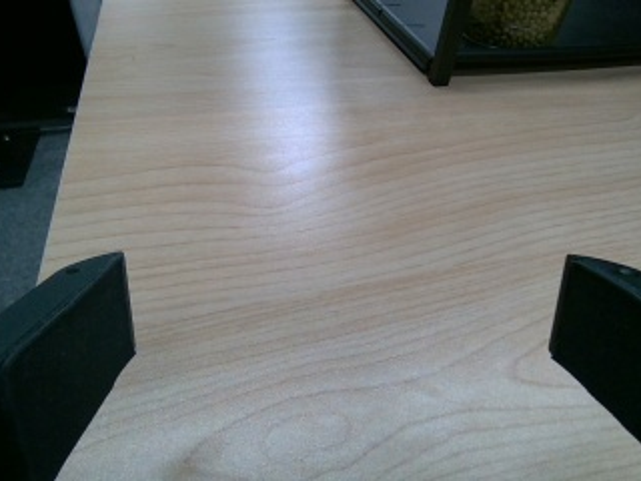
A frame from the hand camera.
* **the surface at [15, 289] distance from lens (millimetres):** 908
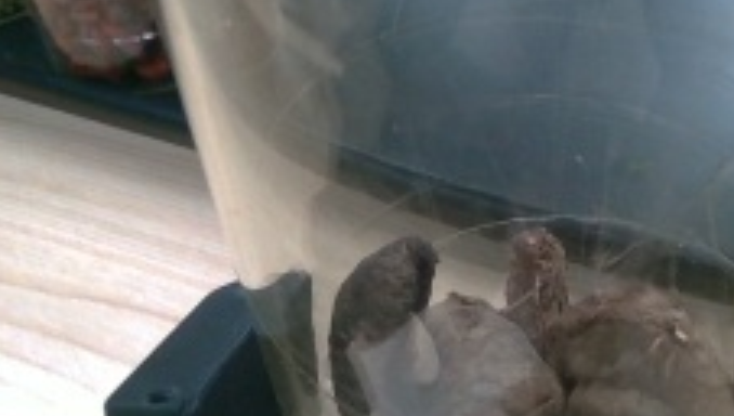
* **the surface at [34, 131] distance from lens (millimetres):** 250
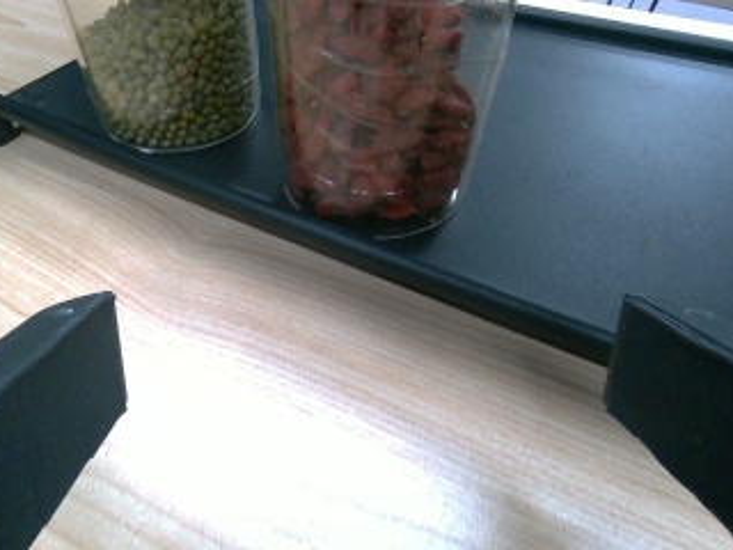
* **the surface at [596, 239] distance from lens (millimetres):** 163
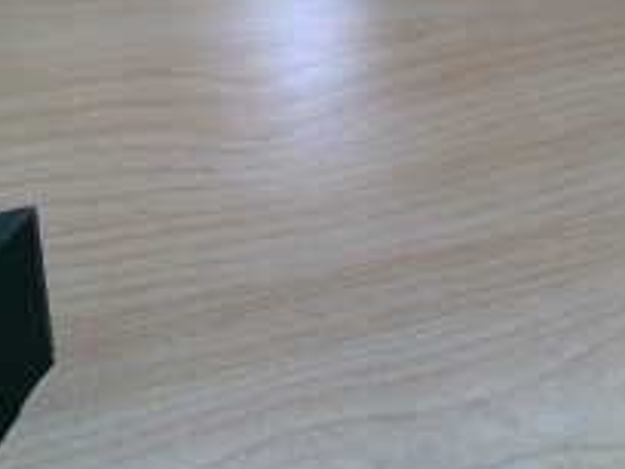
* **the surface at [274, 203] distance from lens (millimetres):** 169
